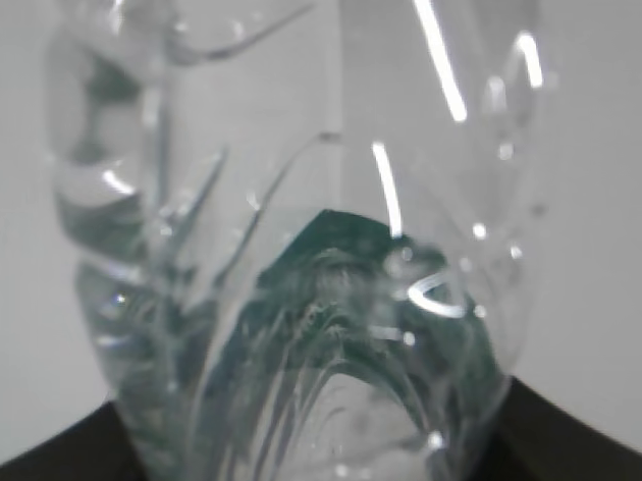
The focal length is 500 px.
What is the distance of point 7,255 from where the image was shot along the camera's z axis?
41.4 centimetres

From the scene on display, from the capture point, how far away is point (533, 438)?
6.9cm

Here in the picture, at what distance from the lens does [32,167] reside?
1.339 ft

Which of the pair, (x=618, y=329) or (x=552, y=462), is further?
(x=618, y=329)

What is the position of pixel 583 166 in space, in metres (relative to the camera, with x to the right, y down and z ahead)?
(0.169, -0.048, 0.322)

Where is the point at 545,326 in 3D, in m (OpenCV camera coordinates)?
(0.147, 0.056, 0.331)

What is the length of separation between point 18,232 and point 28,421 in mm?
173

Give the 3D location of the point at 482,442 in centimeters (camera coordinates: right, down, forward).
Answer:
(2.5, 3.2, 8.0)

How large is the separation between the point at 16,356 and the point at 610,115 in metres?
0.493

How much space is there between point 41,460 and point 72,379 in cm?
49.5

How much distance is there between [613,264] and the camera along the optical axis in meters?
0.310

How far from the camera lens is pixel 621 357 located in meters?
0.310

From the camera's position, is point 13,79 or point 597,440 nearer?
point 597,440

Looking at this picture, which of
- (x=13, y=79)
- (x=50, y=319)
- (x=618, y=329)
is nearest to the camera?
(x=618, y=329)

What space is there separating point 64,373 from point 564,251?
0.458 metres

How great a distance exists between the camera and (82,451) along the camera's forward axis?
6.8cm

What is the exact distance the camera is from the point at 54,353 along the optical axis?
0.481 meters

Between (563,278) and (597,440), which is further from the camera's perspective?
(563,278)

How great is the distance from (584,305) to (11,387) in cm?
45.4

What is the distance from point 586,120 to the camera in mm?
322

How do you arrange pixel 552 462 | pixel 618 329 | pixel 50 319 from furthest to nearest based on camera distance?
1. pixel 50 319
2. pixel 618 329
3. pixel 552 462

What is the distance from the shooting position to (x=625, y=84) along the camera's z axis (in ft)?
1.004

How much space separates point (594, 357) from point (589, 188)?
0.106m
